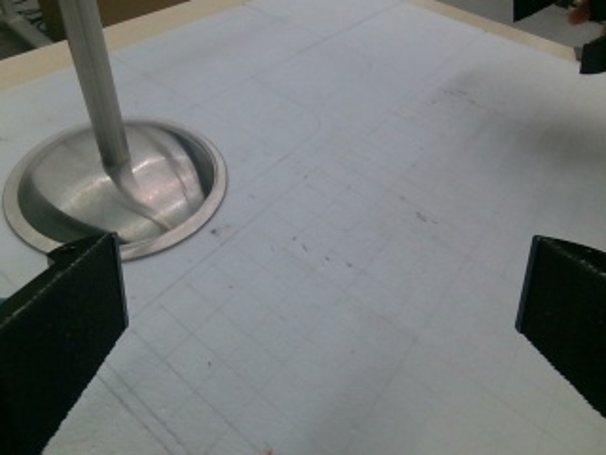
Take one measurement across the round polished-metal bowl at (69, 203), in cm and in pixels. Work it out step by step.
True span ≈ 14.5 cm
Edges: (4, 189), (224, 189)
Apparent span = 224 − 4 = 220 px
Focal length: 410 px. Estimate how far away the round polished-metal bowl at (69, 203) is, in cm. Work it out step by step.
Distance = focal length × true span / apparent span = 410 × 14.5 / 220 = 27.0 cm
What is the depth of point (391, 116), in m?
0.381
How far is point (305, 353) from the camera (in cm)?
21.8
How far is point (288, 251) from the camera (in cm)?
26.3
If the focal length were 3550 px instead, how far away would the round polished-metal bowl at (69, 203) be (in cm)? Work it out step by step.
Distance = focal length × true span / apparent span = 3550 × 14.5 / 220 = 234.0 cm
